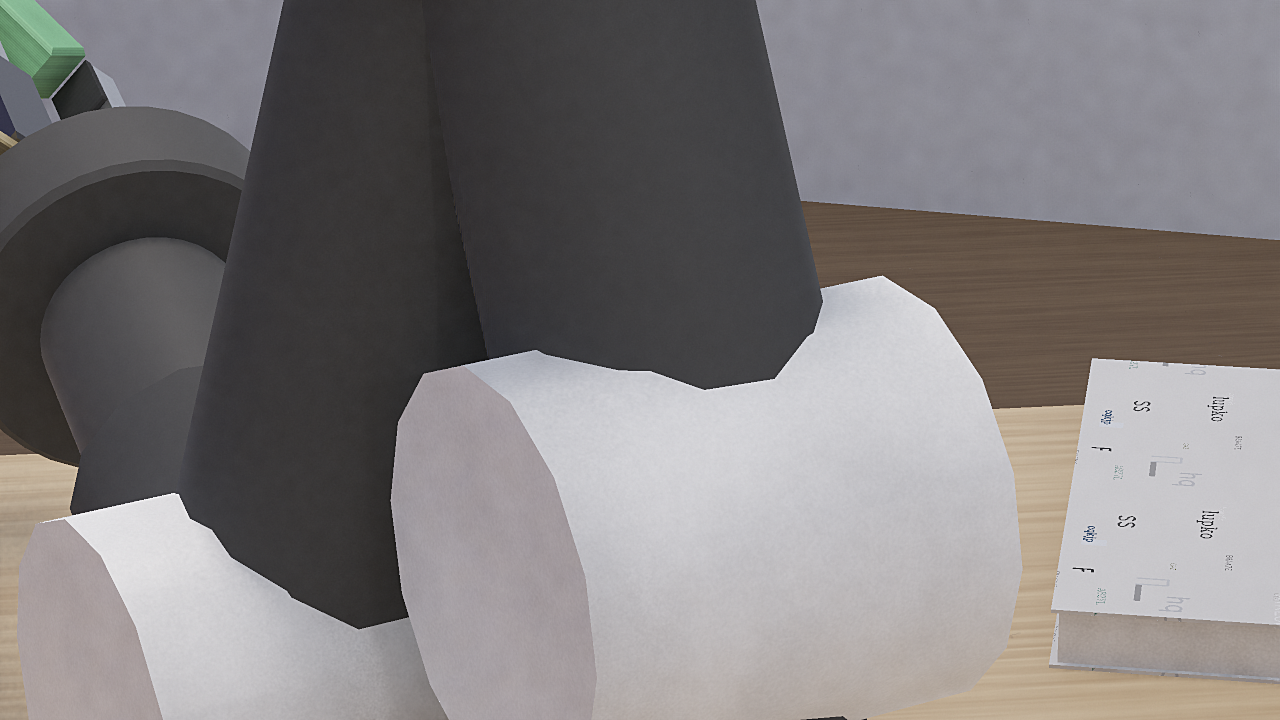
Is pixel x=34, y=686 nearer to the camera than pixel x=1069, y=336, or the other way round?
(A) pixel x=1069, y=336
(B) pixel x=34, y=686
(B)

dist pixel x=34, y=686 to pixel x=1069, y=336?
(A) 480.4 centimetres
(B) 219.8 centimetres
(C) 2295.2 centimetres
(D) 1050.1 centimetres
(B)

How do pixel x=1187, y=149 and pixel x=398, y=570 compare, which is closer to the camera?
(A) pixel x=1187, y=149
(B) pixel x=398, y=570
(B)

